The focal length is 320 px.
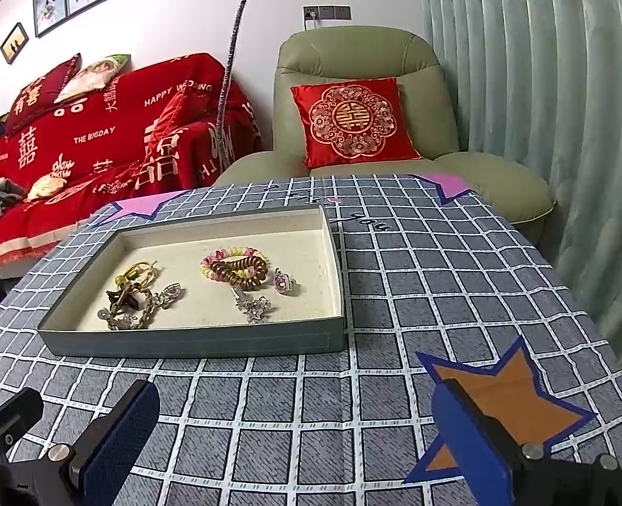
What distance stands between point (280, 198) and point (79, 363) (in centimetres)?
37.7

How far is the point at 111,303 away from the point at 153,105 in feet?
5.014

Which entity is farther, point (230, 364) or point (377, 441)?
point (230, 364)

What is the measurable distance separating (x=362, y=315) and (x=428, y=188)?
1.164 ft

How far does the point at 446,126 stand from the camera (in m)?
1.190

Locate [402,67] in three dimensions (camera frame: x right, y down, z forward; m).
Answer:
(0.393, -0.799, 1.180)

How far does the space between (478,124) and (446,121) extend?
142 millimetres

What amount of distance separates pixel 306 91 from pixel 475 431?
1258mm

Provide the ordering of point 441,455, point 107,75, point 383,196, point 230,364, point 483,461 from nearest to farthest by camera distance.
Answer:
1. point 483,461
2. point 441,455
3. point 230,364
4. point 383,196
5. point 107,75

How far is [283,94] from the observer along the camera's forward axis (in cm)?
123.1

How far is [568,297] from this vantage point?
0.881 ft

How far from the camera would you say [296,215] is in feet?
1.315

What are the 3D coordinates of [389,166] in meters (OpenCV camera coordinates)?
(0.255, -0.285, 1.007)

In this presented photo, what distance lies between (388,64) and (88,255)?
128.8 centimetres

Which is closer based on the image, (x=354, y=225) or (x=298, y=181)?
(x=354, y=225)

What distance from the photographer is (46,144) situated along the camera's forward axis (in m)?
1.425

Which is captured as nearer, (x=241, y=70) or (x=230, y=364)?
(x=230, y=364)

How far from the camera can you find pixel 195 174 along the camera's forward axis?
3.156 feet

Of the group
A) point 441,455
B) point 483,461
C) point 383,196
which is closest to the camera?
point 483,461

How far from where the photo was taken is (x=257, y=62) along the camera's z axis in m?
1.542

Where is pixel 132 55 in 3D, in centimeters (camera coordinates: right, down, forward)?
(-105.3, -125.2, 148.7)

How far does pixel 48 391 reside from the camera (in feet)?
0.649

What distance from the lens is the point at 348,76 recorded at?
119.6 cm
